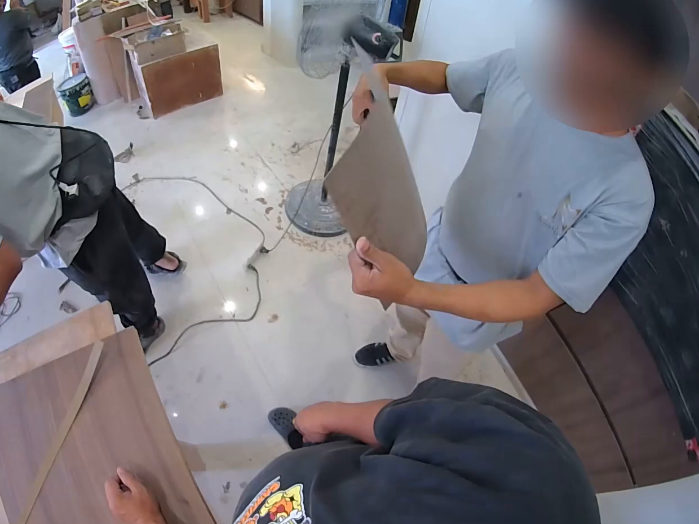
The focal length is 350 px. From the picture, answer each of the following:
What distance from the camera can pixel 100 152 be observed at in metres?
0.630

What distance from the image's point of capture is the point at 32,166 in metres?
0.457

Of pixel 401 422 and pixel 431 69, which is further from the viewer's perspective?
pixel 431 69

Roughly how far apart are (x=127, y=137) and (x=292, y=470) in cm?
258.6

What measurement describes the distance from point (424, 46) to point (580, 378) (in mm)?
1434

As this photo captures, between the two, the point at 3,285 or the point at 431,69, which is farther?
the point at 431,69

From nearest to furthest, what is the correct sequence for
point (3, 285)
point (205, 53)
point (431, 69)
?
point (3, 285), point (431, 69), point (205, 53)

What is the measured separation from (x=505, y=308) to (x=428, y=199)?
1.014 m

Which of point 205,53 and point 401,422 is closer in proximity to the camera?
point 401,422

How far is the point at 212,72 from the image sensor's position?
2335mm

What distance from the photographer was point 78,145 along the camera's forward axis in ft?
1.845

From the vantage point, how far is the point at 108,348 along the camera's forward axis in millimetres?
565

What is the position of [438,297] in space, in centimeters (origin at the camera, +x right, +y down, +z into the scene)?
(13.2, 5.0, 49.8)

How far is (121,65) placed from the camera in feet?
6.841

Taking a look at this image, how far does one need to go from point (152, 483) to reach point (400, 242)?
0.610m

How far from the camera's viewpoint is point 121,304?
968 mm

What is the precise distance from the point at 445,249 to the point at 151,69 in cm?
242.2

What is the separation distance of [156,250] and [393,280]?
1.151m

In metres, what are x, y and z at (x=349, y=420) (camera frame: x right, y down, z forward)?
(0.008, 0.258, 0.530)

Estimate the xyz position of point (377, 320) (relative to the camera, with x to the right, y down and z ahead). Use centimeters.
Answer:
(14.1, 28.0, 168.1)

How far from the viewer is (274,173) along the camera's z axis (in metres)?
2.097

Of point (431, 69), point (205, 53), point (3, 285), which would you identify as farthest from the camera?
point (205, 53)

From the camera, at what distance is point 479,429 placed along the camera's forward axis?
0.755ft
